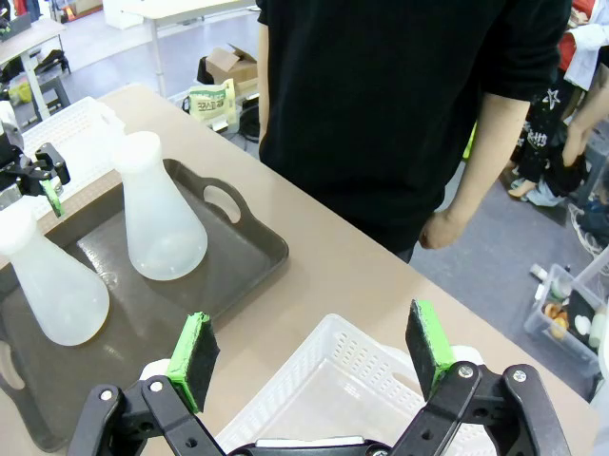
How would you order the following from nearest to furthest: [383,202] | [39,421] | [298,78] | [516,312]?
1. [39,421]
2. [298,78]
3. [383,202]
4. [516,312]

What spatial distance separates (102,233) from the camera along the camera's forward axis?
0.44m

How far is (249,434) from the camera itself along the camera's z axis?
0.29 m

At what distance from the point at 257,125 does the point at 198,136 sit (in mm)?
1558

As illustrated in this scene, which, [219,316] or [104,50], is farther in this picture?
[104,50]

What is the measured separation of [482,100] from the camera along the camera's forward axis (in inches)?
15.57

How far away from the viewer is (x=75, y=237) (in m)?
0.43

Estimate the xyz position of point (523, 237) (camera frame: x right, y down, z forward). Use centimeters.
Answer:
(115.5, -0.3, 157.3)

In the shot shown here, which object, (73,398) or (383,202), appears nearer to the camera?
(73,398)

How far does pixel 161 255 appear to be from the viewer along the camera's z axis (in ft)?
1.21

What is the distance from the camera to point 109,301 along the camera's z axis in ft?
1.24

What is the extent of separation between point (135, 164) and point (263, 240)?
7.65 inches

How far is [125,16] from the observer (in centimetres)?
356.1

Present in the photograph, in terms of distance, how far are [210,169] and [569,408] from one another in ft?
2.09

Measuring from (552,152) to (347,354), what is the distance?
6.471 ft

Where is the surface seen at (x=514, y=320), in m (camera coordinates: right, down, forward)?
(0.907, 0.360, 1.277)

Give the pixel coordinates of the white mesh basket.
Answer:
(324, 389)

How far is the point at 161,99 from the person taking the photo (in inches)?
27.78
